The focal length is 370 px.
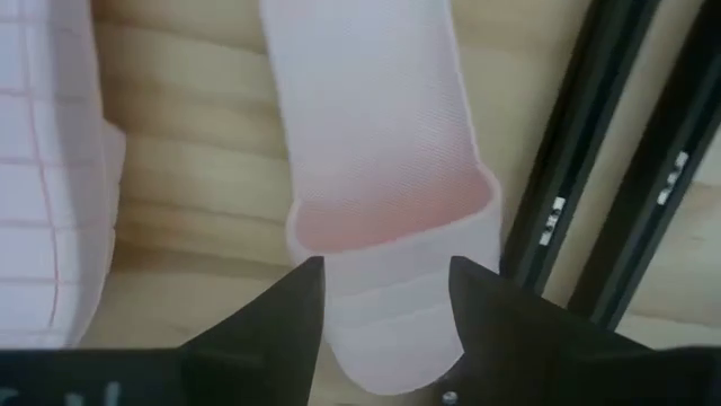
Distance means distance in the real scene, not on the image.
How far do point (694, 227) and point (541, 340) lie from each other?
24.8cm

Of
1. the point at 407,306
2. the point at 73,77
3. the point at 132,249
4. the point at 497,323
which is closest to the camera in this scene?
the point at 497,323

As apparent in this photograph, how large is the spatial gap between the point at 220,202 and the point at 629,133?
0.24 metres

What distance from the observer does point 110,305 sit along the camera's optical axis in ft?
0.75

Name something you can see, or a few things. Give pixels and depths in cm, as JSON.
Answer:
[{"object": "pink slide", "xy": [377, 147], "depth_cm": 18.0}]

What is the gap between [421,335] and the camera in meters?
0.21

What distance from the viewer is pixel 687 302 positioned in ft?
0.82

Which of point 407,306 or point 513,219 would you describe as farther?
point 513,219

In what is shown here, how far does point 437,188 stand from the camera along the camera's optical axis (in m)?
0.18

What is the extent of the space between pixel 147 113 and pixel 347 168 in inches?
4.42

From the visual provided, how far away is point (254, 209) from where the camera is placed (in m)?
0.22

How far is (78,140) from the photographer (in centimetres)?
14.9

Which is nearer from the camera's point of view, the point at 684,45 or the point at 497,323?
the point at 497,323

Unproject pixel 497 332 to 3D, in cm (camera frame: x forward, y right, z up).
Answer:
(7.8, 3.0, -2.7)

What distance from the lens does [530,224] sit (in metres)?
0.22

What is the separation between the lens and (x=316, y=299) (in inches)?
3.39

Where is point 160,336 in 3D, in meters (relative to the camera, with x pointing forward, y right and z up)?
(0.239, -0.129, -0.087)
